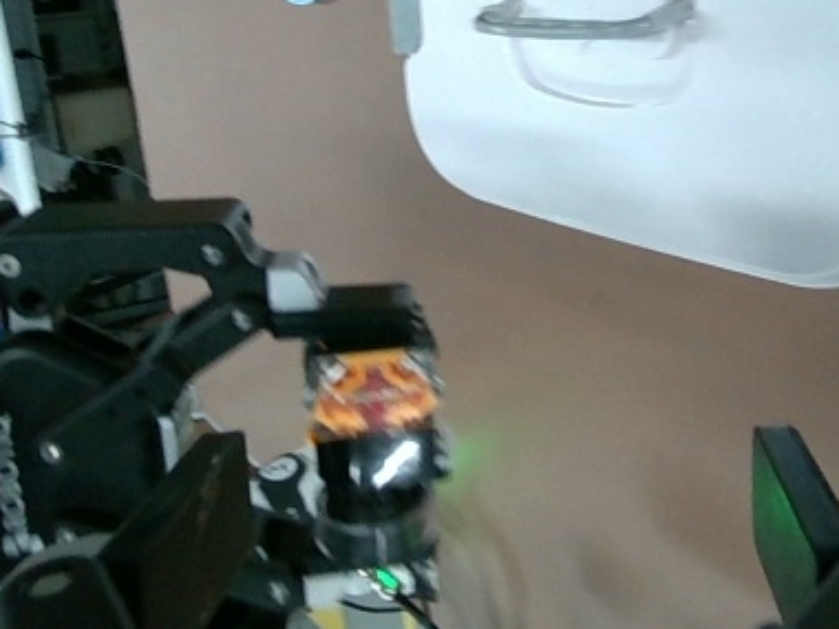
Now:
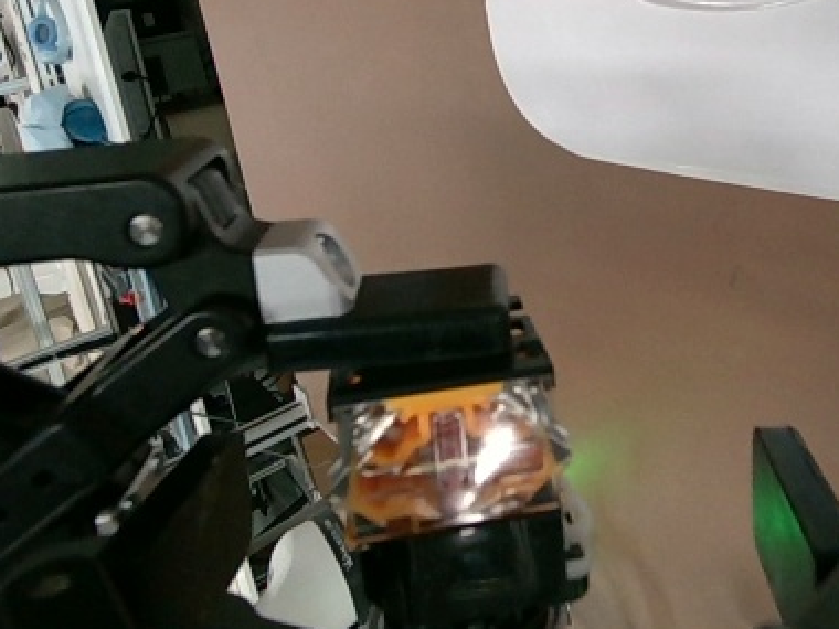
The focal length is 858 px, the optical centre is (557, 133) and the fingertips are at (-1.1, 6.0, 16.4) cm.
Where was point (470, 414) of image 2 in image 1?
[386, 368]
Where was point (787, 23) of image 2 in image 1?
[629, 120]
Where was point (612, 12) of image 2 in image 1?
[505, 91]
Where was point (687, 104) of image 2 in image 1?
[556, 169]
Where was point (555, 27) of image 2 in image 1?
[459, 94]
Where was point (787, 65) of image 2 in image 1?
[628, 150]
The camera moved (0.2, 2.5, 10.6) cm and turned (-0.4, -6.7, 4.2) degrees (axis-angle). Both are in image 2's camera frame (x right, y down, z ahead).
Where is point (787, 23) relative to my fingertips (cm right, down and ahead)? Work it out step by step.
Same point in image 1: (629, 120)
Lens distortion: small
Corrected for the turn = (629, 120) rotated by (0.4, 6.7, -4.2) degrees = (730, 105)
Shift in y = 105 - 23 = 82 px
Pixels from centre = 105 - 133 = -28 px
Depth = (focal length · move down - pixels from centre · move ahead) / shift = (858 · 2.5 - (-28) · 10.6) / 82 = (2145 - (-296.8)) / 82 = 2441.8 / 82 = 29.8 cm
Right of the camera = (x - centre x) · depth / focal length = (787 - 557) · 29.8 / 858 = 8.0 cm
Down from the camera = (y - centre y) · depth / focal length = (23 - 133) · 29.8 / 858 = -3.8 cm
Offset = (right, down, depth) - fingertips = (8.0, -3.8, 29.8) - (-1.1, 6.0, 16.4) = (9.1, -9.8, 13.4) cm
Would the fingertips close on that exact spot? no
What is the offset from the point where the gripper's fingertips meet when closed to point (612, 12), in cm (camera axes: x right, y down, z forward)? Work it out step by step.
Same point in image 1: (505, 91)
Lens distortion: small
Corrected for the turn = (505, 91) rotated by (0.4, 6.7, -4.2) degrees = (602, 85)
Shift in y = 85 - 12 = 73 px
Pixels from centre = 85 - 133 = -48 px
Depth = (focal length · move down - pixels from centre · move ahead) / shift = (858 · 2.5 - (-48) · 10.6) / 73 = (2145 - (-508.8)) / 73 = 2653.8 / 73 = 36.4 cm
Right of the camera = (x - centre x) · depth / focal length = (612 - 557) · 36.4 / 858 = 2.3 cm
Down from the camera = (y - centre y) · depth / focal length = (12 - 133) · 36.4 / 858 = -5.1 cm
Offset = (right, down, depth) - fingertips = (2.3, -5.1, 36.4) - (-1.1, 6.0, 16.4) = (3.4, -11.1, 20.0) cm
Would the fingertips close on that exact spot? no
